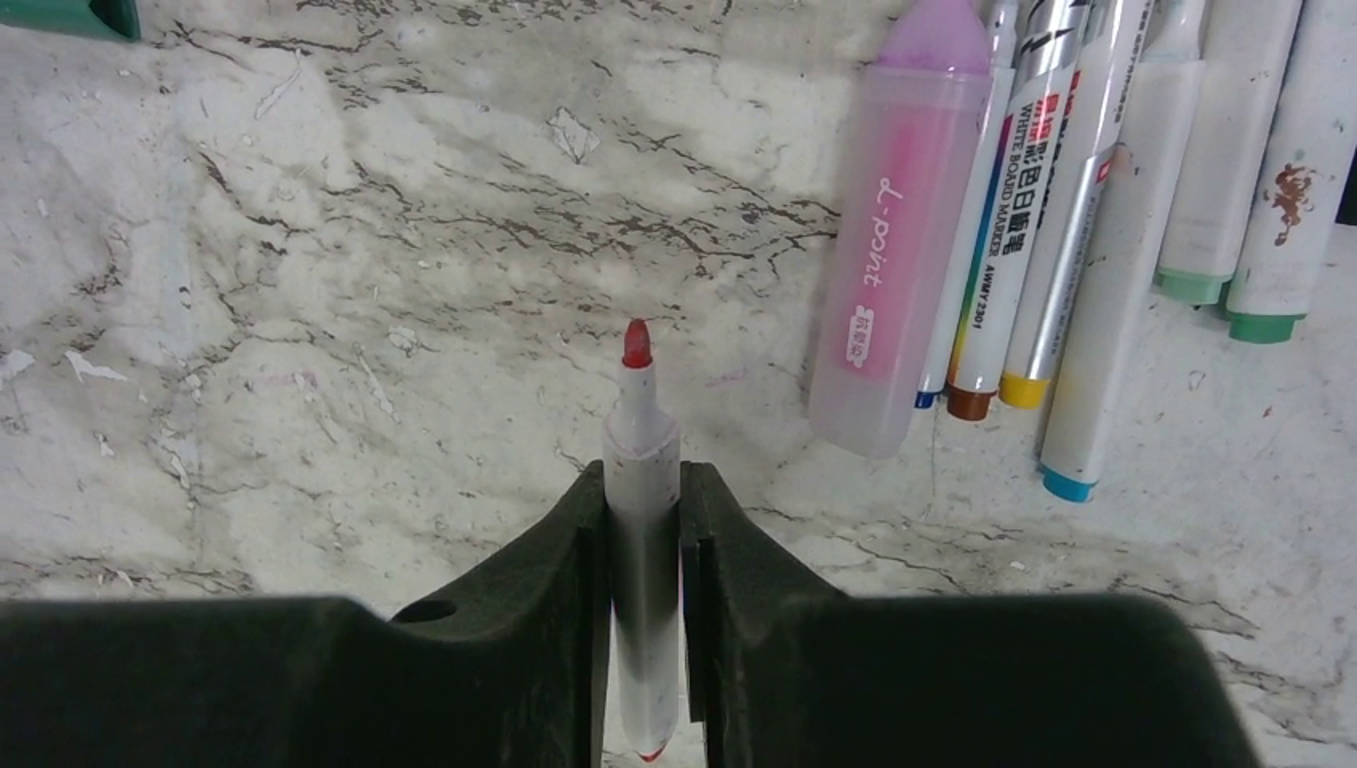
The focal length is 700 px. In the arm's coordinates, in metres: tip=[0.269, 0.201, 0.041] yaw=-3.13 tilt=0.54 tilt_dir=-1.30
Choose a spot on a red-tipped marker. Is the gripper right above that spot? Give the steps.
Red-tipped marker: pixel (637, 359)
Going straight down, the gripper lands at: (651, 474)
Error right in the picture ≈ 0.004 m
Error up in the picture ≈ 0.037 m
Picture right, in the arm's axes = (cos(yaw), sin(yaw)) = (cos(-3.13), sin(-3.13)) = (-1.000, -0.012)
Picture up, in the arm's axes = (-sin(yaw), cos(yaw)) = (0.012, -1.000)
Move = error right · picture right + error up · picture up = 0.004 · (-1.000, -0.012) + 0.037 · (0.012, -1.000) = (-0.004, -0.037) m
Goal = tip + move = (0.269, 0.201) + (-0.004, -0.037) = (0.265, 0.164) m
Distance to move = √((-0.004)² + (-0.037)²) = 0.037 m
Lined up (within 0.02 m)? 0.037 ≥ 0.02, so no
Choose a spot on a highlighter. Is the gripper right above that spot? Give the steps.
Highlighter: pixel (925, 88)
Going straight down, the gripper lands at: (651, 474)
Error right in the picture ≈ 0.050 m
Error up in the picture ≈ 0.076 m
Picture right, in the arm's axes = (cos(yaw), sin(yaw)) = (cos(-3.13), sin(-3.13)) = (-1.000, -0.012)
Picture up, in the arm's axes = (-sin(yaw), cos(yaw)) = (0.012, -1.000)
Move = error right · picture right + error up · picture up = 0.050 · (-1.000, -0.012) + 0.076 · (0.012, -1.000) = (-0.049, -0.077) m
Goal = tip + move = (0.269, 0.201) + (-0.049, -0.077) = (0.220, 0.124) m
Distance to move = √((-0.049)² + (-0.077)²) = 0.091 m
Lined up (within 0.02 m)? 0.091 ≥ 0.02, so no
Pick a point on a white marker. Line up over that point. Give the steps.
White marker: pixel (1312, 143)
Going straight down, the gripper lands at: (651, 474)
Error right in the picture ≈ 0.119 m
Error up in the picture ≈ 0.067 m
Picture right, in the arm's axes = (cos(yaw), sin(yaw)) = (cos(-3.13), sin(-3.13)) = (-1.000, -0.012)
Picture up, in the arm's axes = (-sin(yaw), cos(yaw)) = (0.012, -1.000)
Move = error right · picture right + error up · picture up = 0.119 · (-1.000, -0.012) + 0.067 · (0.012, -1.000) = (-0.118, -0.068) m
Goal = tip + move = (0.269, 0.201) + (-0.118, -0.068) = (0.151, 0.133) m
Distance to move = √((-0.118)² + (-0.068)²) = 0.136 m
Lined up before the move (within 0.02 m)? 0.136 ≥ 0.02, so no
